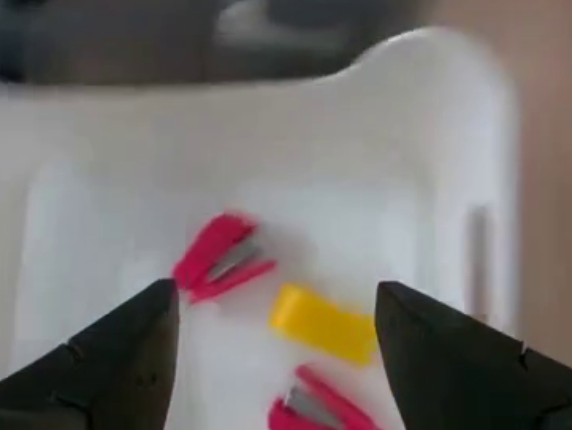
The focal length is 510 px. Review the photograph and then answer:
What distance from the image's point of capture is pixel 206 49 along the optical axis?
0.710ft

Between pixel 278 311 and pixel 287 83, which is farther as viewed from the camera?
pixel 287 83

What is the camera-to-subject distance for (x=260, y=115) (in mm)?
202

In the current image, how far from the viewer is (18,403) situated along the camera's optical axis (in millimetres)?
55

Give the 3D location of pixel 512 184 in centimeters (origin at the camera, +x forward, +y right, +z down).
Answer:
(19.3, 8.1, -1.1)

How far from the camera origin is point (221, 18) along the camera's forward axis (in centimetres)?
21.7

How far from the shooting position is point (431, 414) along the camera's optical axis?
0.09 m

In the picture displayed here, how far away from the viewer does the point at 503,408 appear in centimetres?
6.6

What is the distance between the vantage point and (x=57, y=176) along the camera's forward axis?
0.710ft

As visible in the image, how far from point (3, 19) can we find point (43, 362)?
136mm

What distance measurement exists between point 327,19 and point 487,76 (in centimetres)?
6.4

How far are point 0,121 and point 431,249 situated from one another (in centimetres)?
17.5

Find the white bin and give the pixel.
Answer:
(427, 110)

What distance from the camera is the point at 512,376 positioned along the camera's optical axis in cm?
6.8

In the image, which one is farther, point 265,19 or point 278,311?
point 265,19

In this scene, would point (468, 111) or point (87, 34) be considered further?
point (87, 34)

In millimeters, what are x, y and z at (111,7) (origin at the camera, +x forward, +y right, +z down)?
(227, -79, -94)

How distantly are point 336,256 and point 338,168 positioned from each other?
33 millimetres
